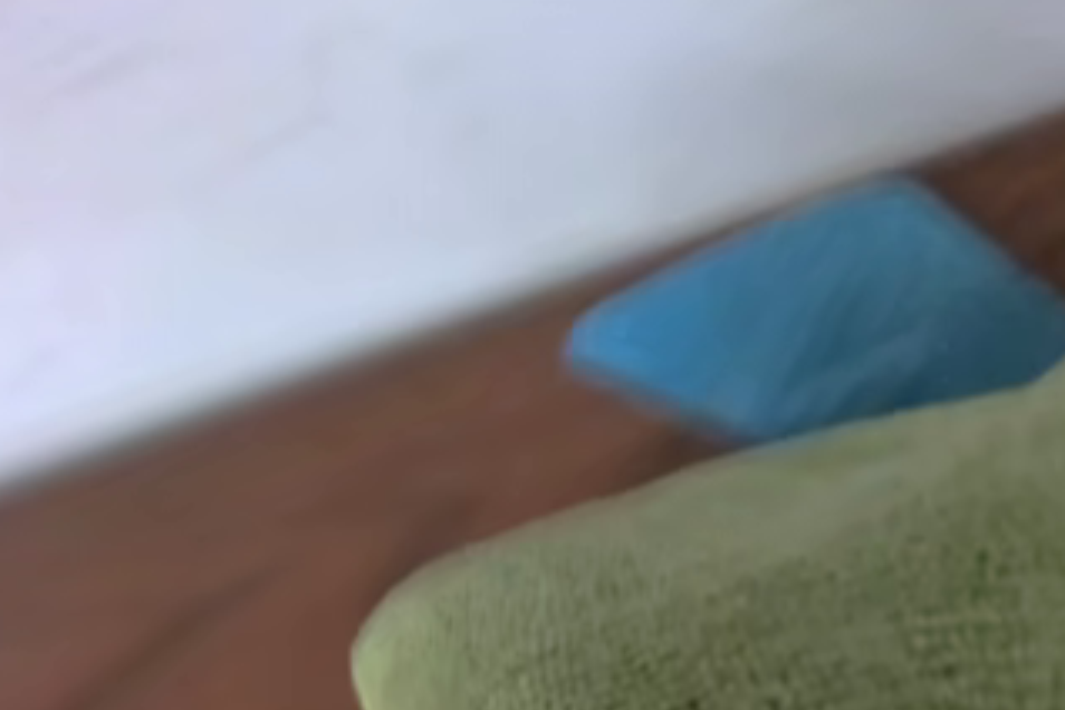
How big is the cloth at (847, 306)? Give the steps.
Physical size ≈ 13.9 cm
Endpoints: (573, 370), (1017, 268)
Size in the image = √((1017 − 573)² + (370 − 268)²) = 456 px
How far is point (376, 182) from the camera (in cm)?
33.3
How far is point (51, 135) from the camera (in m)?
0.297
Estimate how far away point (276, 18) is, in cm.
28.2
